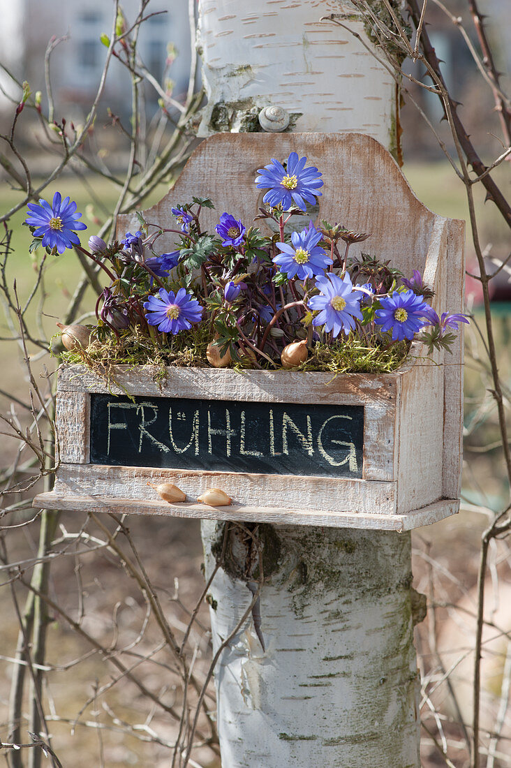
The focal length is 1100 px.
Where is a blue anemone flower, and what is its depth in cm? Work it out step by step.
Position in the image: (290, 183)
Opposite edges: (255, 181), (322, 185)
Size in pixels = sqrt((322 - 255)^2 + (185 - 181)^2) = 67 px
Physical size ≈ 5.0 cm
Distance = focal length * physical size / size in pixels = 1100 * 5.0 / 67 = 82.1 cm
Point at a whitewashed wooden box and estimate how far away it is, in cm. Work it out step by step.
Position in the image: (387, 401)
Opposite edges: (203, 514), (409, 189)
Size in pixels = sqrt((409 - 203)^2 + (514 - 189)^2) = 385 px
Physical size ≈ 29.4 cm
Distance = focal length * physical size / size in pixels = 1100 * 29.4 / 385 = 84.0 cm
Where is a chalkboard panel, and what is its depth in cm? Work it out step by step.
Position in the image: (227, 436)
Opposite edges: (91, 429), (363, 442)
Size in pixels = sqrt((363 - 91)^2 + (442 - 429)^2) = 272 px
Physical size ≈ 20.2 cm
Distance = focal length * physical size / size in pixels = 1100 * 20.2 / 272 = 81.7 cm
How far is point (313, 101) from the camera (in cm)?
91.0
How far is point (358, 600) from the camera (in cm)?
89.4
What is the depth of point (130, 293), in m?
0.845
